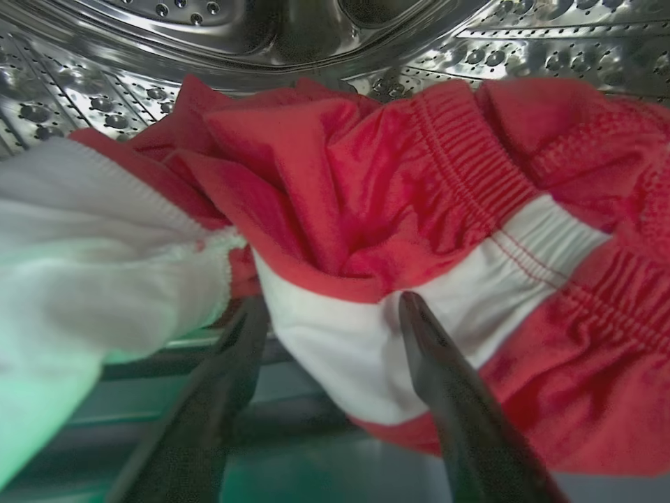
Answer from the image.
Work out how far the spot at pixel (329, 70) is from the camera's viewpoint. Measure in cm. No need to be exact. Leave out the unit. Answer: 31
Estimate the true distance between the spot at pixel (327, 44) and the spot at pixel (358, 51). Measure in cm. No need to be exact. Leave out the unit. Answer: 3
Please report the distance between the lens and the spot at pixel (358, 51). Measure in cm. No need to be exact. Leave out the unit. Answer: 30
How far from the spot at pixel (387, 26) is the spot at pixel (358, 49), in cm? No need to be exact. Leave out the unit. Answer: 3
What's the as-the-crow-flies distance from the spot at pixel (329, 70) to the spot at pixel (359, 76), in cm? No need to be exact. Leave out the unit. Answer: 3
